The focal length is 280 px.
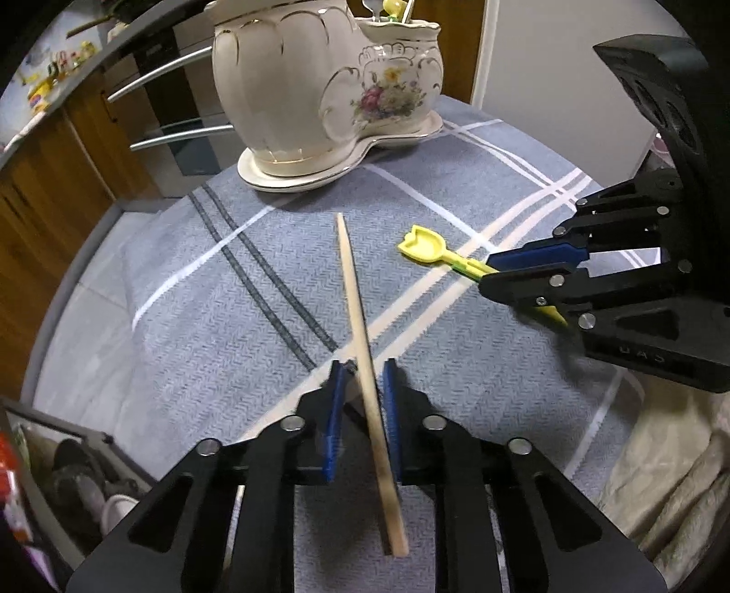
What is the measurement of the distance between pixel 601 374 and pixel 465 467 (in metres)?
0.131

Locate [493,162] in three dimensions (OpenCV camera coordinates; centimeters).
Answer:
(11.8, -12.7, 21.7)

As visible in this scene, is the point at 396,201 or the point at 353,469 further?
the point at 396,201

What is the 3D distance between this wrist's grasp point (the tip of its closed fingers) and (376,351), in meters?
0.013

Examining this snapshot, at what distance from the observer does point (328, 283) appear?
154mm

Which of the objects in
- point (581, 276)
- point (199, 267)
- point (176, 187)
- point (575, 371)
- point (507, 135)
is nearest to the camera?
point (581, 276)

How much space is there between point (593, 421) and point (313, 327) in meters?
0.166

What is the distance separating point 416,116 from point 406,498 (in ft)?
0.801

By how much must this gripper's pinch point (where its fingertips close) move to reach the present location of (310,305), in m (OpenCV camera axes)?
(-0.029, -0.032, 0.017)

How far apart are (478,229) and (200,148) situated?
798mm

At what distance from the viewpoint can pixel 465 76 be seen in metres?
0.341

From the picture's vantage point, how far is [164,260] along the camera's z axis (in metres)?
0.166

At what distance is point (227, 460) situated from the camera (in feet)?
0.215

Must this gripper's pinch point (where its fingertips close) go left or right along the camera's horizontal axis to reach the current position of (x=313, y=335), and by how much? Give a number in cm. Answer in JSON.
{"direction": "left", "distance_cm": 2.6}

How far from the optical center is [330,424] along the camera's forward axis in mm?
81

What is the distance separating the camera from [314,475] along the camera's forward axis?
64 millimetres

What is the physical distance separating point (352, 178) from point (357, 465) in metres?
0.190

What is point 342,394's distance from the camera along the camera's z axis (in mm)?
102

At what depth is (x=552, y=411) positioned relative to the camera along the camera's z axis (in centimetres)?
11.4

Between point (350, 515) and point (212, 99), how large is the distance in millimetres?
770

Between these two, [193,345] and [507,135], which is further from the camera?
[507,135]

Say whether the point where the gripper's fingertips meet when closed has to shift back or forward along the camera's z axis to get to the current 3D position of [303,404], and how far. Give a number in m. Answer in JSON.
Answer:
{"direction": "back", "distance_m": 0.040}

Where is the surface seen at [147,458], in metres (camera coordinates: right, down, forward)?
(-0.121, 0.087, 0.102)

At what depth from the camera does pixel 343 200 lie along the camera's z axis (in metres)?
0.188

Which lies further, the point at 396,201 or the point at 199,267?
the point at 396,201

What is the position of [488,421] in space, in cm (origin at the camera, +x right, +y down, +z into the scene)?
(5.8, 5.7, 11.5)

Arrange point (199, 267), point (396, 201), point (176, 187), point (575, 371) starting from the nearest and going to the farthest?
point (575, 371) → point (199, 267) → point (396, 201) → point (176, 187)
